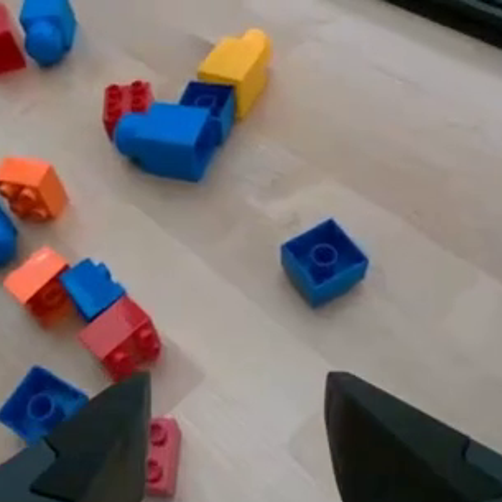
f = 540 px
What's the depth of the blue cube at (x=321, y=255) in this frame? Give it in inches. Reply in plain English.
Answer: The distance from the camera to the blue cube at (x=321, y=255) is 10.8 in.
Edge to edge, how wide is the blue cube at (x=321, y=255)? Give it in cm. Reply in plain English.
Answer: Side to side, the width of the blue cube at (x=321, y=255) is about 3.6 cm.
